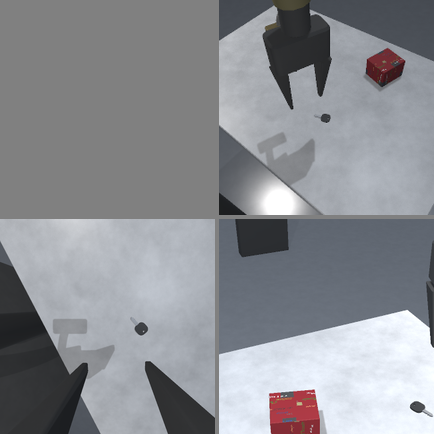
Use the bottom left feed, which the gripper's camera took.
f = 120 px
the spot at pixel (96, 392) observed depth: 0.271 meters
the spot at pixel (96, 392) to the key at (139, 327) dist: 0.175 meters
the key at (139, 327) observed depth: 0.233 meters
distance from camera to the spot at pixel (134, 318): 0.234 meters
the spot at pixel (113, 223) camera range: 0.210 meters
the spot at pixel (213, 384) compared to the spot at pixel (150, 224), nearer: the spot at pixel (150, 224)
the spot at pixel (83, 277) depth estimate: 0.231 meters
